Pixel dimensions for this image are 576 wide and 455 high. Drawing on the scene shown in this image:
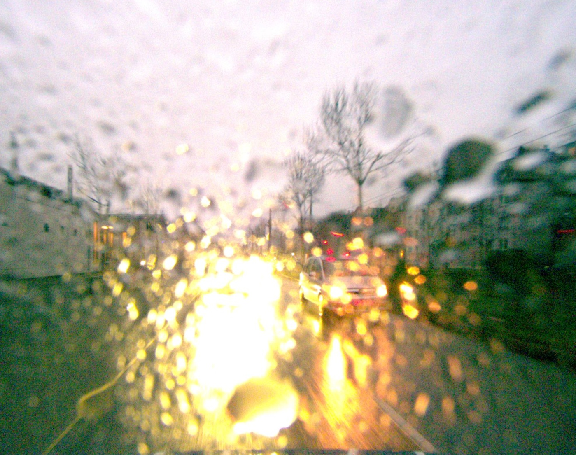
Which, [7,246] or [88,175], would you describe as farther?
[7,246]

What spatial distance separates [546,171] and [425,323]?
5693 cm

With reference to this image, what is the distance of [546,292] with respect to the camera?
17178mm

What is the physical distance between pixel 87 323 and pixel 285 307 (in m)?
6.20

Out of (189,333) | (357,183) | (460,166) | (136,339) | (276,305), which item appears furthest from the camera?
(460,166)

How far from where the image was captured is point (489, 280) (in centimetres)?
2506

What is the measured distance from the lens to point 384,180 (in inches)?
624

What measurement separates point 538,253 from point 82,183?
190 ft

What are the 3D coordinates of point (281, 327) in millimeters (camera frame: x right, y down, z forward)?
(-210, 2371, 8831)

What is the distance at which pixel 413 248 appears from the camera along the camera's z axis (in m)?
83.5

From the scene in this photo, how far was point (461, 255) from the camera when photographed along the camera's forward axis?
6671cm

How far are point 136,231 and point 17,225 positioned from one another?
66.3 ft

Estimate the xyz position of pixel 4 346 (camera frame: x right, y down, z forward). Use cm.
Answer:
(-517, 215, 593)

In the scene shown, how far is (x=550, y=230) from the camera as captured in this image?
5619 centimetres

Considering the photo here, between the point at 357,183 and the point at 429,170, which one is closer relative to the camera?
the point at 357,183

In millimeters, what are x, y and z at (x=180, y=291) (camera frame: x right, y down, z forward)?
(-5461, 3185, 17987)

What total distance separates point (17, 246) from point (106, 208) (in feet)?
28.5

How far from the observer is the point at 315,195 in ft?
98.3

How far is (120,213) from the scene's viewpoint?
16074 mm

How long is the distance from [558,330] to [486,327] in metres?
1.18

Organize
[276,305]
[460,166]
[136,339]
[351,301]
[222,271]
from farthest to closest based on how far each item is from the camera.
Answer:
[460,166], [222,271], [276,305], [351,301], [136,339]

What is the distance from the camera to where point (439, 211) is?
243 feet
